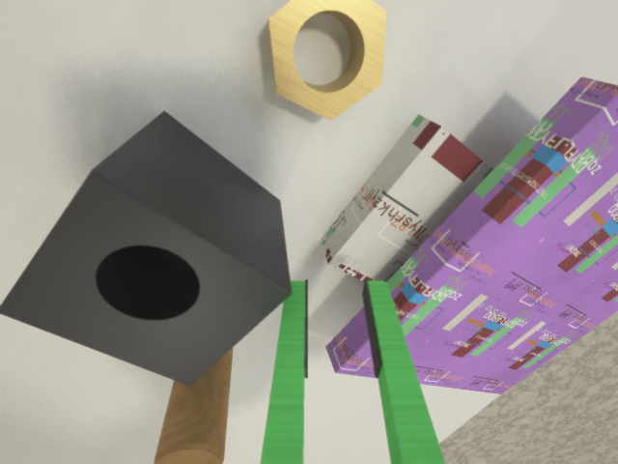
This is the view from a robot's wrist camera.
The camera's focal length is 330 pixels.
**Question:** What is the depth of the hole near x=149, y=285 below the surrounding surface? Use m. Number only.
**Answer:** 0.030

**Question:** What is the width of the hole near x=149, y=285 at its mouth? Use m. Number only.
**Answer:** 0.028

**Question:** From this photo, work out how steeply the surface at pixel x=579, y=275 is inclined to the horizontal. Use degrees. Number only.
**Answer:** 11

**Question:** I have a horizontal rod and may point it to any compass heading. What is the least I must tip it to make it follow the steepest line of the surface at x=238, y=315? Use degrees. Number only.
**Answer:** 0

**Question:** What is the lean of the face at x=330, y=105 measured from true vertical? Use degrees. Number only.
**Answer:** 90

